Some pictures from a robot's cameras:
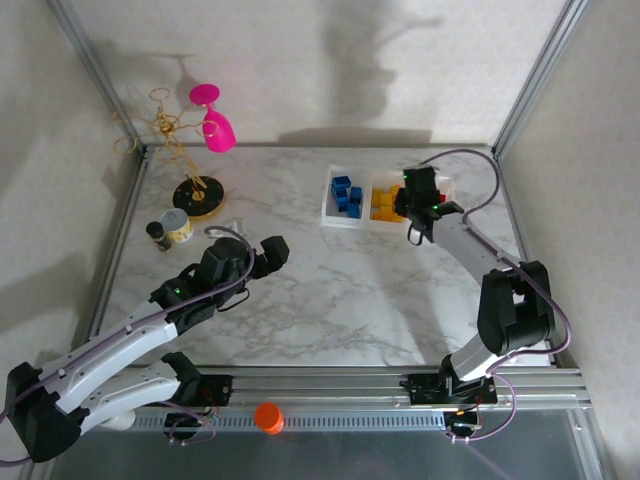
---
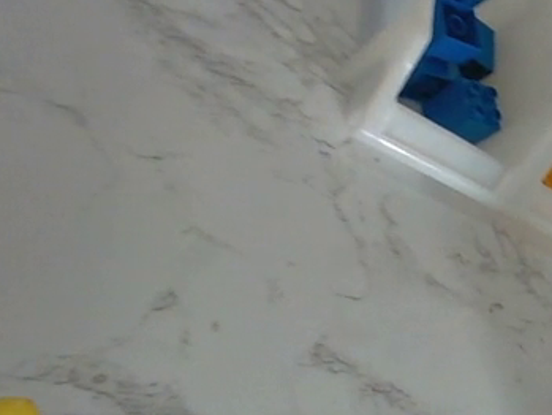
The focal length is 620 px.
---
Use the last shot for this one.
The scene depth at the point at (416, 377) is thirty-five centimetres.
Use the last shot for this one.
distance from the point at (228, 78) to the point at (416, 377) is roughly twenty centimetres
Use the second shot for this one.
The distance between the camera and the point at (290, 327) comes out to thirty-two centimetres.
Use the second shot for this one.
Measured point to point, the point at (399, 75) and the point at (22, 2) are nineteen centimetres apart.
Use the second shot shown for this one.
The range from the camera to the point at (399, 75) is thirty-three centimetres.
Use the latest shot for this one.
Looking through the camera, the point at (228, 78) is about thirty-five centimetres away.
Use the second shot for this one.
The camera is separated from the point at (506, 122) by forty centimetres.
